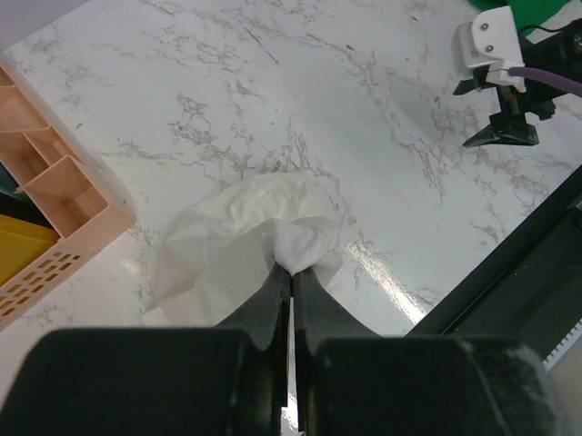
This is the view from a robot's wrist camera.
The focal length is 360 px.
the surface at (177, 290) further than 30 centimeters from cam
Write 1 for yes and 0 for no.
1
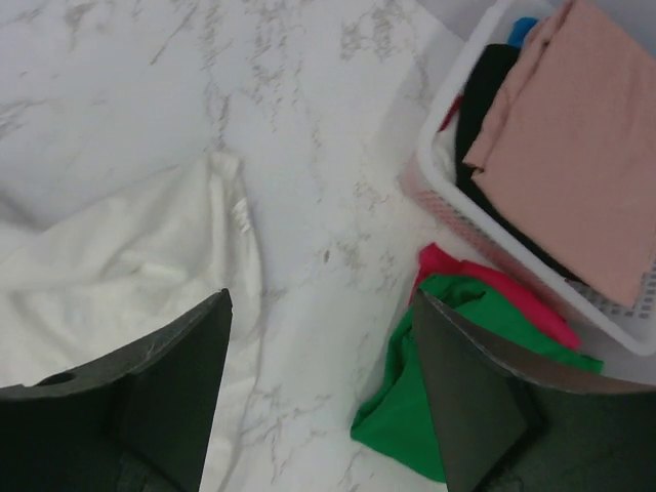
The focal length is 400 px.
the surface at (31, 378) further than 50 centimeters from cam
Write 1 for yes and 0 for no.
0
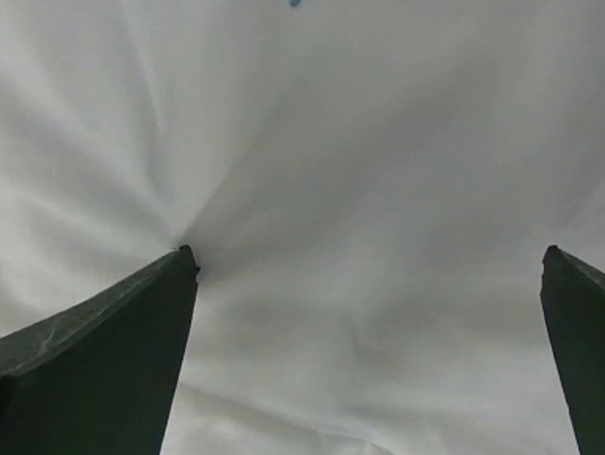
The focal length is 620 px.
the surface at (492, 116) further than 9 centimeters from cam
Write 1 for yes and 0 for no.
1
